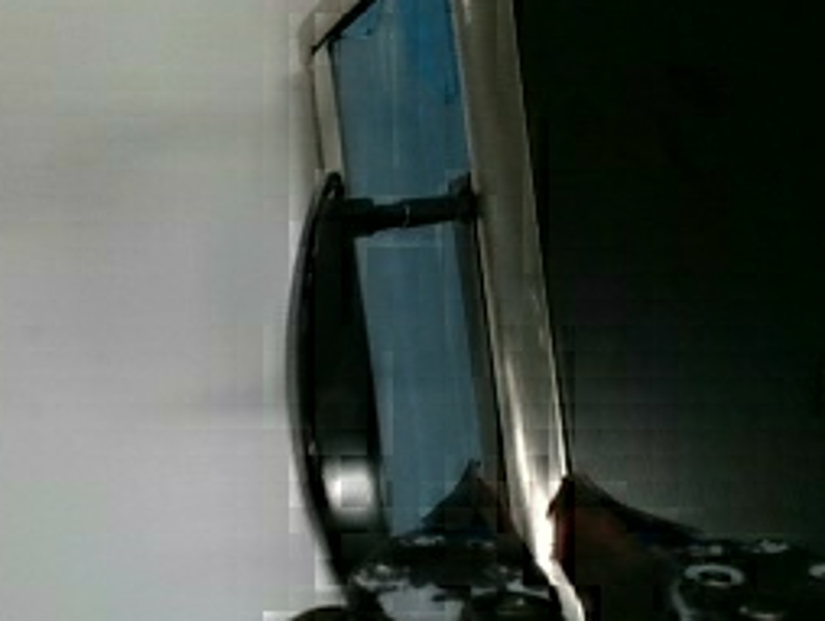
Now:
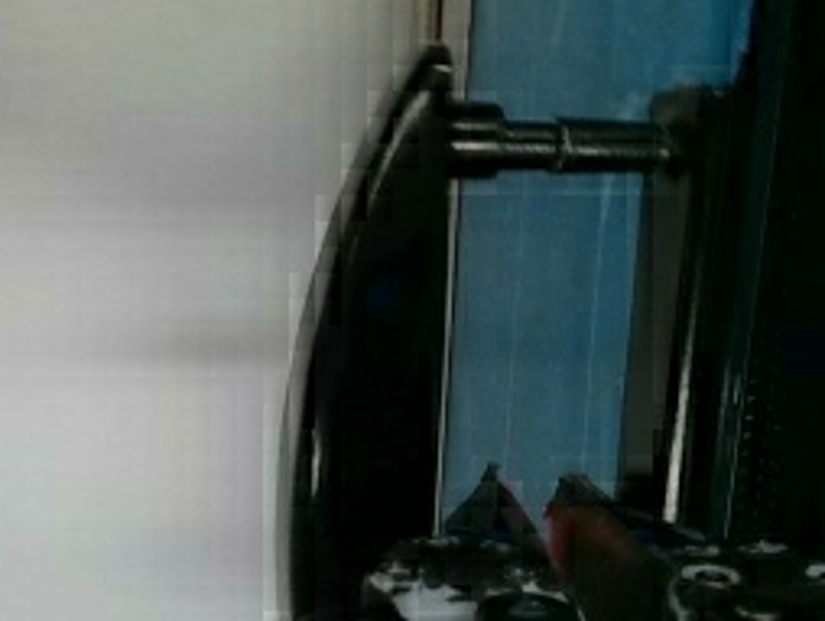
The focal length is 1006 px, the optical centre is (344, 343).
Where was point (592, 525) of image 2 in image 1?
on the gripper
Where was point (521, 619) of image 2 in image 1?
on the gripper
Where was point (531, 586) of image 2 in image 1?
on the gripper
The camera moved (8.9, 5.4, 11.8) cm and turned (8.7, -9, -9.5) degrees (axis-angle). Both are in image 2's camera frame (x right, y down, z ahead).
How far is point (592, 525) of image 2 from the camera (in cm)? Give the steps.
Match in image 1: it moves with the camera, so can't triangulate
Depth by eye: about 14.6 cm
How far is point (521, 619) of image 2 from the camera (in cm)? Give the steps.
Match in image 1: it moves with the camera, so can't triangulate
Depth by eye: about 11.1 cm
